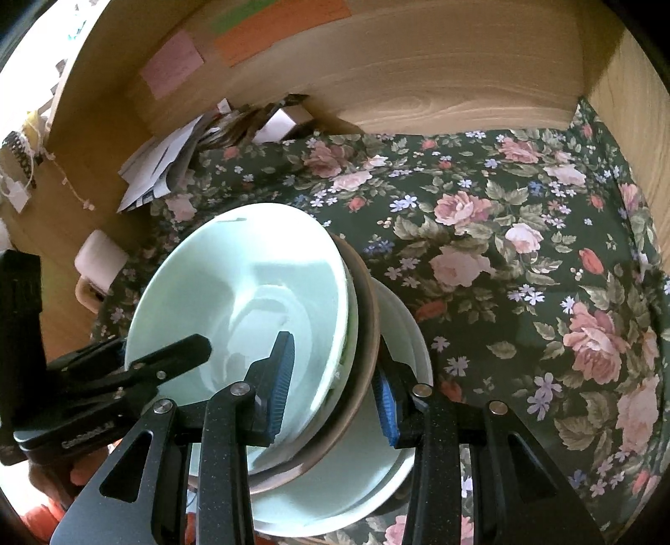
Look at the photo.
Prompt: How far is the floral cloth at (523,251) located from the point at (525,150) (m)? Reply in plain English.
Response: As the crow flies, the floral cloth at (523,251) to the point at (525,150) is 0.189 metres.

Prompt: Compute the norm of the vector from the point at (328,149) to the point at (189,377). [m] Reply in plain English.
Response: Between the point at (328,149) and the point at (189,377), the distance is 0.300 metres.

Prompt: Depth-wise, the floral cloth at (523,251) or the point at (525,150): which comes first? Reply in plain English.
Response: Depth-wise, of the floral cloth at (523,251) and the point at (525,150), the nearer is the floral cloth at (523,251).

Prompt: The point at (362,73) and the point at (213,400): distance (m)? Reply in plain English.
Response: The Euclidean distance from the point at (362,73) to the point at (213,400) measures 0.379 metres.

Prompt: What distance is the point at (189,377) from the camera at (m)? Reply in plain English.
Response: By my estimate, the point at (189,377) is 0.143 metres from the camera.

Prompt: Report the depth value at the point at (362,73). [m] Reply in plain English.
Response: The camera sees the point at (362,73) at a depth of 0.267 metres.

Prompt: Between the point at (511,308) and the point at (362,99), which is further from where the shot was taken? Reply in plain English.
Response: Of the point at (362,99) and the point at (511,308), the one farther from the camera is the point at (362,99).

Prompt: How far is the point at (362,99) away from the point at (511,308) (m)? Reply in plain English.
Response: The distance separating the point at (362,99) and the point at (511,308) is roughly 0.325 metres.

